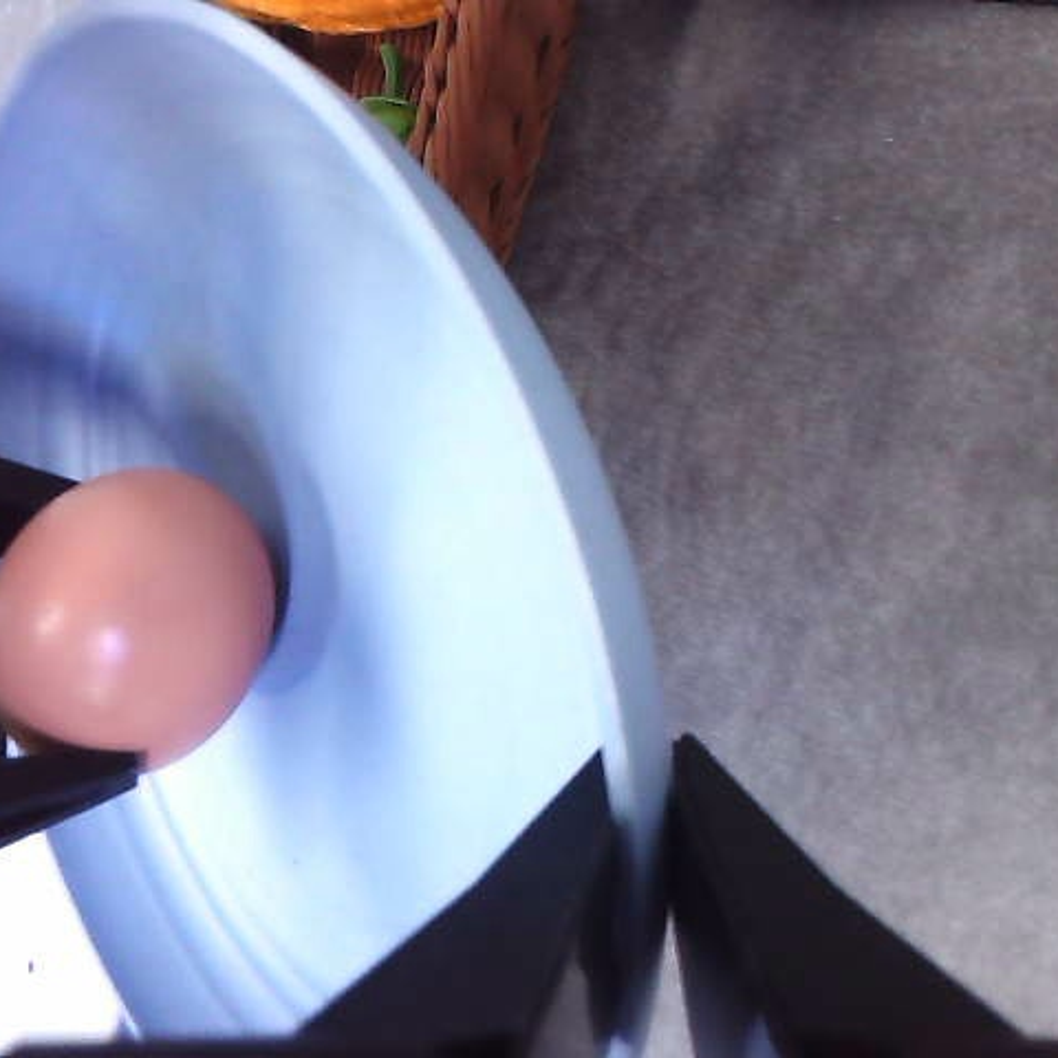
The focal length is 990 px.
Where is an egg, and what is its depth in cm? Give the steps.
Pixel: (131, 596)
Edge pixels: (95, 745), (165, 470)
Size in pixels = √((165 − 95)² + (745 − 470)²) = 284 px
Physical size ≈ 4.8 cm
Depth = focal length × physical size / size in pixels = 990 × 4.8 / 284 = 16.7 cm
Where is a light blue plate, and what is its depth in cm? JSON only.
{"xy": [219, 281], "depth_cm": 16.8}
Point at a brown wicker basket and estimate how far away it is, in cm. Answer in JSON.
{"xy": [483, 67], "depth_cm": 24.1}
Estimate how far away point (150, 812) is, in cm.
21.0
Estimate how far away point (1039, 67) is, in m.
0.218
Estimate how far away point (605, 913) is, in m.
0.089
